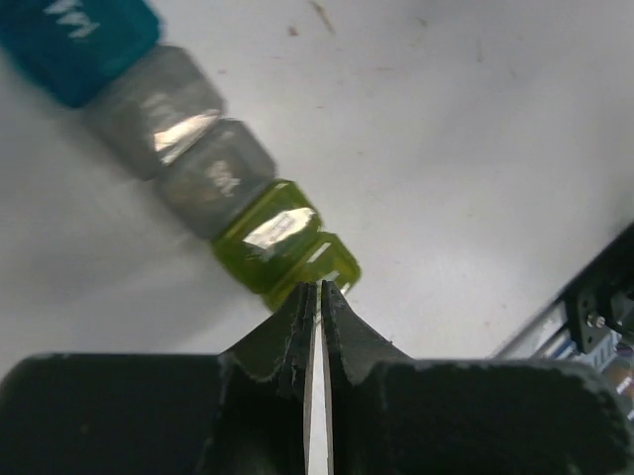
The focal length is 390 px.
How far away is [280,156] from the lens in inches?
6.62

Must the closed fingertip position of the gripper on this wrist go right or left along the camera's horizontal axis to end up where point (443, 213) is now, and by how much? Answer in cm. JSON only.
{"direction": "right", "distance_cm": 7.1}

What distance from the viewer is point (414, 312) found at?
22.5cm

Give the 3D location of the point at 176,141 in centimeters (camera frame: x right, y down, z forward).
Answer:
(-4.6, -3.3, 12.7)

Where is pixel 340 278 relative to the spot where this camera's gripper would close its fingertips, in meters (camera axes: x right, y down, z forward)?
(0.010, -0.002, 0.014)

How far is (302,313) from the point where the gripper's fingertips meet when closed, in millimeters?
44

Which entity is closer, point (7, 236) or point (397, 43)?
point (7, 236)

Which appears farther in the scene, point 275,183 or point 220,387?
point 275,183

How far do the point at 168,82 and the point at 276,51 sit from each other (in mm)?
54

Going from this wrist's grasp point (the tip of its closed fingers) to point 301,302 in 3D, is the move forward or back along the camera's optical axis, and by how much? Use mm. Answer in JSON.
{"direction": "back", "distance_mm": 35}

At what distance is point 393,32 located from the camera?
7.17 inches

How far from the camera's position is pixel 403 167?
201mm

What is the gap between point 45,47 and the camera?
0.107 m

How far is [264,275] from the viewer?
147mm

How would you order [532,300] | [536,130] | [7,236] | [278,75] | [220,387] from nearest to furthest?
[220,387] < [7,236] < [278,75] < [536,130] < [532,300]

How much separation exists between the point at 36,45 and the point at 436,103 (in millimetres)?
171

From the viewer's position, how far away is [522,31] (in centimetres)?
22.2

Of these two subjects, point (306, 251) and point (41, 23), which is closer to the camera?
point (41, 23)

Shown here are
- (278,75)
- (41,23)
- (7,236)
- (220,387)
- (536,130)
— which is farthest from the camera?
(536,130)

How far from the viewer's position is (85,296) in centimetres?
14.2

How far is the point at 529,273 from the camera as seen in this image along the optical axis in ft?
0.892

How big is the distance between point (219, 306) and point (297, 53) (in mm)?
112

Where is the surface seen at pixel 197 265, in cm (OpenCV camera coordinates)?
(-4.9, 1.0, 16.0)

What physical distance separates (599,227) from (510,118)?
0.476 feet

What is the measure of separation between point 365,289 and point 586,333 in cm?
23.6

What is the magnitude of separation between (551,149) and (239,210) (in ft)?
0.732

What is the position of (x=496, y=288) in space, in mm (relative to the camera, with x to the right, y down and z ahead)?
(120, 31, 258)
